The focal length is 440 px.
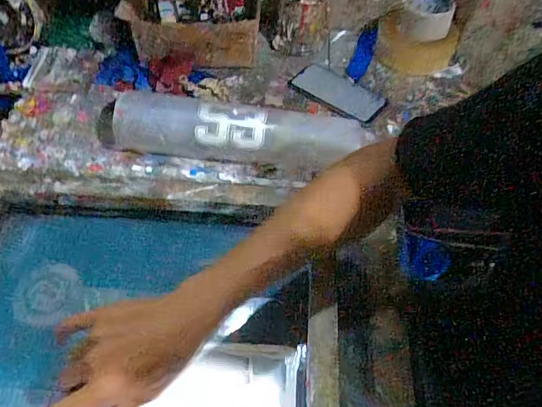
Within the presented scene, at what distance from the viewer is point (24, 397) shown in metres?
0.448

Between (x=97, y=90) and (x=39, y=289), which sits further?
(x=97, y=90)

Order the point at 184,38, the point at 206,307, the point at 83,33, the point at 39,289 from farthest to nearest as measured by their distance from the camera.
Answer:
1. the point at 83,33
2. the point at 184,38
3. the point at 39,289
4. the point at 206,307

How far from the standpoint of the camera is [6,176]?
555 millimetres

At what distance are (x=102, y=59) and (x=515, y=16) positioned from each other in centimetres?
73.1

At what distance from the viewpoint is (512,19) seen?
2.633 feet

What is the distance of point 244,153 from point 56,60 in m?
0.377

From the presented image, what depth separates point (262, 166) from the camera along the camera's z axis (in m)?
0.630

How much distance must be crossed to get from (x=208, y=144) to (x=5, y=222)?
0.268 meters

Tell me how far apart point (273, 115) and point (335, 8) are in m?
0.313

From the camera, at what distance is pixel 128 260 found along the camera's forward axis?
54.6 centimetres

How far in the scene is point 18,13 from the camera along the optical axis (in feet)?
2.363

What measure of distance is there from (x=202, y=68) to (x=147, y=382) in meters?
0.516

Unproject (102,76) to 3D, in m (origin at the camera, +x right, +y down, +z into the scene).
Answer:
(-0.275, -0.208, 0.722)

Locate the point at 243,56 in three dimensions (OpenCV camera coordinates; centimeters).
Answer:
(-4.7, -25.4, 76.1)

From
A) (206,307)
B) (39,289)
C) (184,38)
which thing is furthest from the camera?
(184,38)

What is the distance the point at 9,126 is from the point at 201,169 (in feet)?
0.990

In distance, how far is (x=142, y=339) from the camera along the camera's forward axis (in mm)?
369

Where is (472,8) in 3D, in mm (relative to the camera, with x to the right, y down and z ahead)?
(354, -341, 772)

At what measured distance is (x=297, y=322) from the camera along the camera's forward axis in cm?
48.1

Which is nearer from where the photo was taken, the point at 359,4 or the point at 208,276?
the point at 208,276

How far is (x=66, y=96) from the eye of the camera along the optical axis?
0.704 meters
